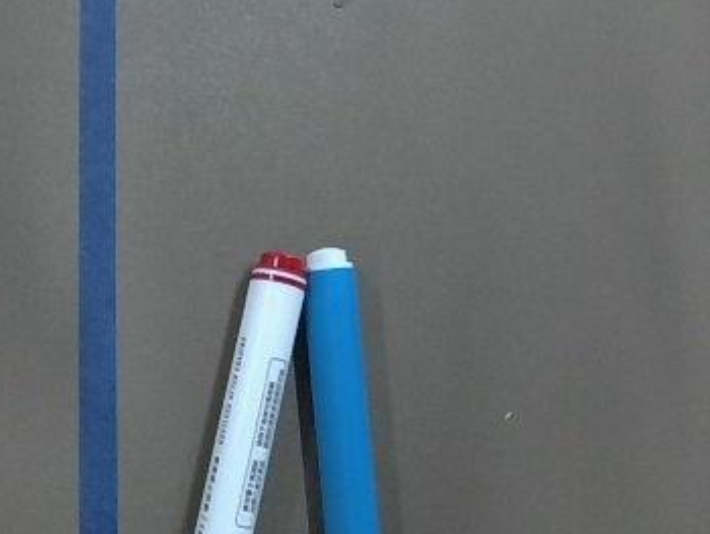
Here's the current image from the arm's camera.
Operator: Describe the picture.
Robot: A white marker with a red end and a blue marker with a white end lean together on a grey-brown surface, with a blue stripe running down the left side.
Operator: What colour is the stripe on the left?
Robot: Dark blue
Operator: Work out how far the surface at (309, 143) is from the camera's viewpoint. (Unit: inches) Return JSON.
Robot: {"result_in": 11.0}
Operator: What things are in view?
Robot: Two markers and a strip of tape on a plain surface.
